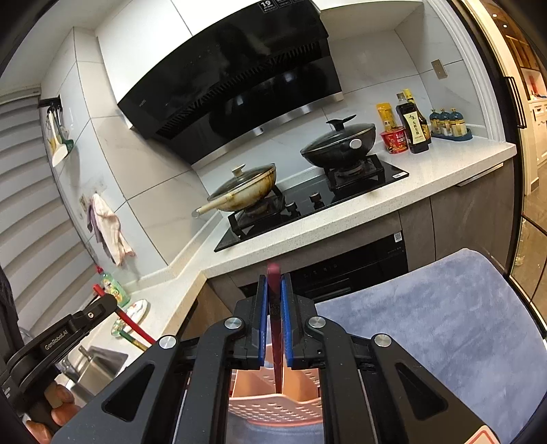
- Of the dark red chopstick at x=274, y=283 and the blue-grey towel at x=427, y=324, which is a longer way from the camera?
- The blue-grey towel.
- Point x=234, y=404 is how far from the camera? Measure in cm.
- 17.3 centimeters.
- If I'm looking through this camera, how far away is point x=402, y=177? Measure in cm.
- 58.6 centimeters.
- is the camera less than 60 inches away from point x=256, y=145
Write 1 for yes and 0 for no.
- 1
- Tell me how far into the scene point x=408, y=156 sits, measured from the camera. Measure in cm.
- 73.3 centimeters.
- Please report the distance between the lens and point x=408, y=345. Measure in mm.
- 236 millimeters.
